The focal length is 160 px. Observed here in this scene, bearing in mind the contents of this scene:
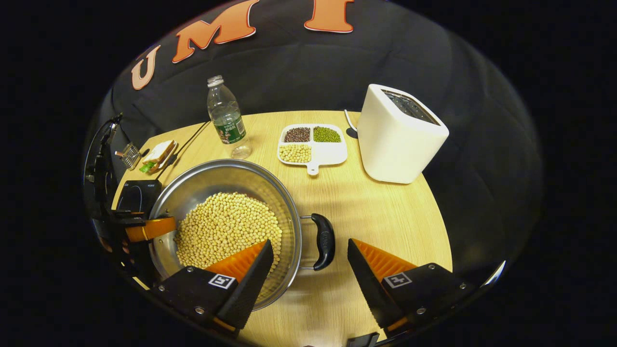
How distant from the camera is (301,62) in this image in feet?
1.196

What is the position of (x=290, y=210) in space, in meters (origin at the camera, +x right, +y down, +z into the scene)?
(-0.021, 0.041, 0.165)

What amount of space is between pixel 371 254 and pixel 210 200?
0.255m

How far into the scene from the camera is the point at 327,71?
395 millimetres

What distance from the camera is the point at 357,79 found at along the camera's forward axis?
415 mm

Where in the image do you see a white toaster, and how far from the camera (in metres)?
(397, 135), 0.187 metres

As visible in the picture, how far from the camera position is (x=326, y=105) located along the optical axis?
1.683ft

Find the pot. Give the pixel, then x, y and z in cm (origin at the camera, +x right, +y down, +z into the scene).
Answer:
(207, 180), at (-16.6, 0.7, 21.4)

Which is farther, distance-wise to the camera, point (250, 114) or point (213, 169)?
point (250, 114)

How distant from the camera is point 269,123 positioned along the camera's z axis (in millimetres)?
416

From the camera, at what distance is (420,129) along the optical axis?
6.53 inches

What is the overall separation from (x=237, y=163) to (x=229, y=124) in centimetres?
10.2

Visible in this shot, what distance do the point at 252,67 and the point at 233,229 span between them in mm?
529

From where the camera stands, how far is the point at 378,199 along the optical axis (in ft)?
0.837

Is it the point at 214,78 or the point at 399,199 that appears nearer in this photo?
the point at 214,78

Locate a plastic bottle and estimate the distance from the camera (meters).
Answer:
[225, 118], 0.228 meters

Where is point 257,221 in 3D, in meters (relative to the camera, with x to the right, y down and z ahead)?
(-0.078, 0.077, 0.215)

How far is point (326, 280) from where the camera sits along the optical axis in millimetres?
171

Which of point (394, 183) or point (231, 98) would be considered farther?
point (394, 183)

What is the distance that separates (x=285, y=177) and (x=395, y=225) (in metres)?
0.224
